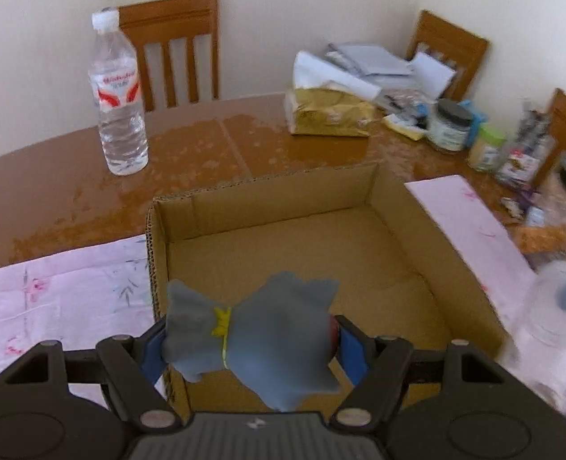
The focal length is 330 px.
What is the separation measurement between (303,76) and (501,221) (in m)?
0.37

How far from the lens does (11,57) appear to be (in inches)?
28.44

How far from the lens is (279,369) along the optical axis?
0.12 metres

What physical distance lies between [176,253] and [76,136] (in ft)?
1.14

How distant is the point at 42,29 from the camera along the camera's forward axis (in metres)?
0.72

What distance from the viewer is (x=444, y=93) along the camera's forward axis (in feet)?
3.86

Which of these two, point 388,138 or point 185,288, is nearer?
point 185,288

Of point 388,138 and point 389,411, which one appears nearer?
point 389,411

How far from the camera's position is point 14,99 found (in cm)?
82.6

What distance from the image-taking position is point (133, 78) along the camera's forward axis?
1.108 ft

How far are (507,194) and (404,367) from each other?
538 mm

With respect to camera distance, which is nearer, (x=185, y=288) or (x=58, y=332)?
(x=185, y=288)

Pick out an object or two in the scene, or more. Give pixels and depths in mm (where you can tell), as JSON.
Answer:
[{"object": "gold tissue pack", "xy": [329, 116], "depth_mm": 488}, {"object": "pink floral tablecloth", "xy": [36, 295], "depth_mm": 272}, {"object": "water bottle", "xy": [119, 98]}, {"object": "bare wooden table", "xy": [188, 152], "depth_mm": 459}, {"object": "open cardboard box", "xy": [456, 263], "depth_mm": 267}]

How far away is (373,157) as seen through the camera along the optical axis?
49.0 cm

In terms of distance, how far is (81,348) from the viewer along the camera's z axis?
0.25 m

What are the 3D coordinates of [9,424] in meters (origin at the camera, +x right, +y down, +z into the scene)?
(-0.054, 0.039, 0.040)

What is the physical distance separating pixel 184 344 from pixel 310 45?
4.456ft

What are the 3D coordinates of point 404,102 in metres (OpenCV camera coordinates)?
(0.251, -0.260, 0.612)
